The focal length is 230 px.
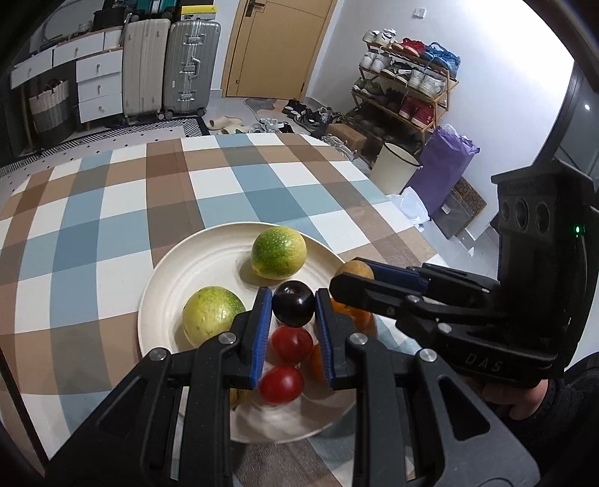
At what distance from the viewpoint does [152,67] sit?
1001 mm

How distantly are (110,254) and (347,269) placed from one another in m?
0.229

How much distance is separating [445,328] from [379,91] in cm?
175.9

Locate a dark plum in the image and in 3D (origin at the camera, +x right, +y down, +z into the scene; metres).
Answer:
(293, 304), at (0.000, 0.036, 0.118)

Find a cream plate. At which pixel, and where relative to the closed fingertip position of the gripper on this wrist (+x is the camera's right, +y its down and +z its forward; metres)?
(194,269), offset (-0.089, -0.003, 0.065)

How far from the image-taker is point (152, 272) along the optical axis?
0.161 meters

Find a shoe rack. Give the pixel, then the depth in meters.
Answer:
(404, 86), 1.106 meters

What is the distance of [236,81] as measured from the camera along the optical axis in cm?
184.6

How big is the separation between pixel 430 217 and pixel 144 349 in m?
1.577

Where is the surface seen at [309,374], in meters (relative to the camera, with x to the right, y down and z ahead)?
(0.014, 0.114, 0.164)

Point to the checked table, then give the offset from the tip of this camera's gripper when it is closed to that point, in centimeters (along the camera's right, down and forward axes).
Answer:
[112,209], offset (-22.3, -6.6, 8.9)

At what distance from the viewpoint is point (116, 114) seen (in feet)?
3.631

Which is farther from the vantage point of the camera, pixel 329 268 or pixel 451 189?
pixel 451 189

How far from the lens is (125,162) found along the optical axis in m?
0.282

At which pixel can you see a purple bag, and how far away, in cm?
(446,165), 104.8 cm

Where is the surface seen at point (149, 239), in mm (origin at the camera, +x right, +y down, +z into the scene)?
(-153, 5, 212)

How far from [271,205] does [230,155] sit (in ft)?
0.436

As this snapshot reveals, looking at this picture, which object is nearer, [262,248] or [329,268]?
[262,248]

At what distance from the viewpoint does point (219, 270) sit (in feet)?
0.676

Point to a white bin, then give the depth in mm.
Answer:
(396, 169), 1140 mm

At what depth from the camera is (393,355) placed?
0.242 feet

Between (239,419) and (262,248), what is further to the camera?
(262,248)

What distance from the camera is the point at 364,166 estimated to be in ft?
4.936
